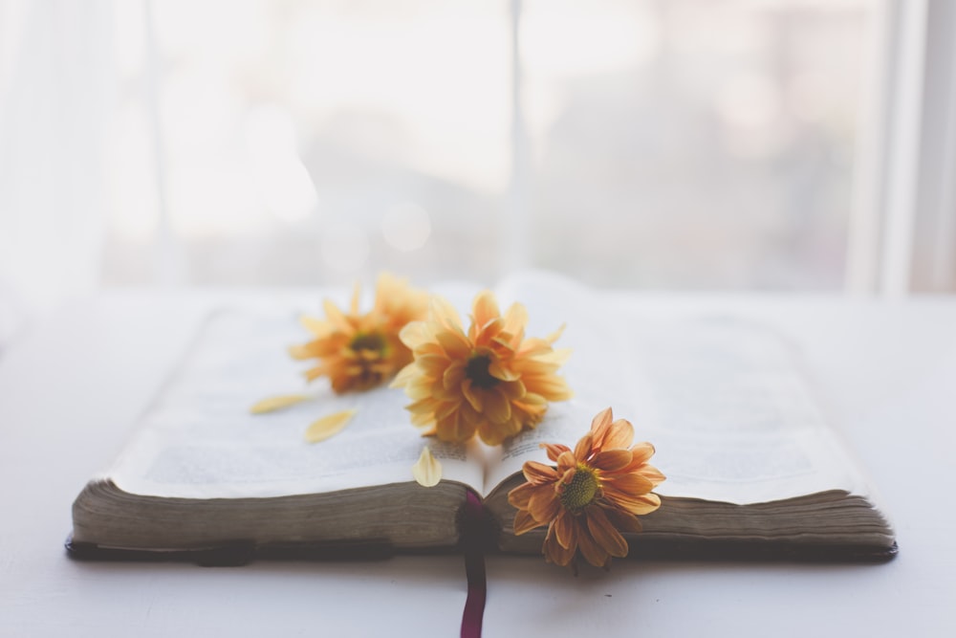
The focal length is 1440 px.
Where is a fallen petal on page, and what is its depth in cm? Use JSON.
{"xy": [278, 403], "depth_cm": 62.5}
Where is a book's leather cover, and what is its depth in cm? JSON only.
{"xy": [381, 549], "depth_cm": 52.9}
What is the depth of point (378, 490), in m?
0.527
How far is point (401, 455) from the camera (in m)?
0.548
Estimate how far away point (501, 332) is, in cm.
54.3
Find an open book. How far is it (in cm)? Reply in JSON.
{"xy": [373, 492], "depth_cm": 52.7}
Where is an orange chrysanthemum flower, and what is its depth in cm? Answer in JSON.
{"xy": [480, 373], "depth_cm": 54.8}
